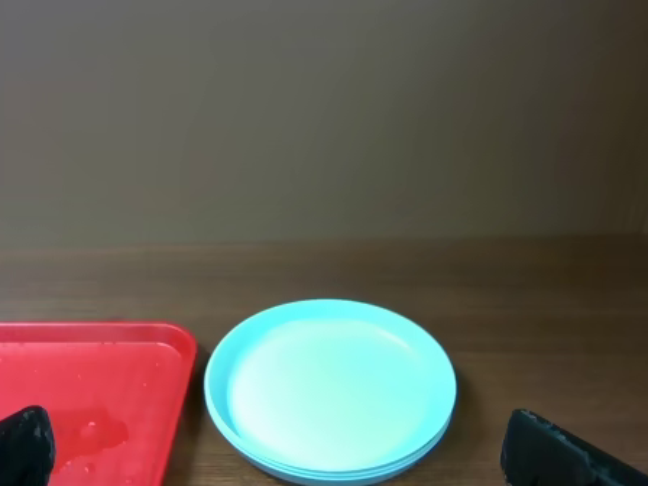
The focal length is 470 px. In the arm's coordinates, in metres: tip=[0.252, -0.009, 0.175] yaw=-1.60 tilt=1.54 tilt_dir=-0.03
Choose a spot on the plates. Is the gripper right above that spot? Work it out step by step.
Plates: pixel (329, 389)
Going straight down, the gripper lands: below the picture
Error right in the picture ≈ 0.036 m
Error up in the picture ≈ 0.211 m
Picture right, in the arm's axes = (cos(yaw), sin(yaw)) = (cos(-1.60), sin(-1.60)) = (-0.029, -1.000)
Picture up, in the arm's axes = (-sin(yaw), cos(yaw)) = (1.000, -0.029)
Move = error right × picture right + error up × picture up = 0.036 × (-0.029, -1.000) + 0.211 × (1.000, -0.029) = (0.210, -0.042) m
New position = tip + move = (0.252, -0.009) + (0.210, -0.042) = (0.462, -0.051) m
Distance to move = √(0.210² + (-0.042)²) = 0.214 m
Lined up (within 0.02 m)? 0.214 ≥ 0.02, so no
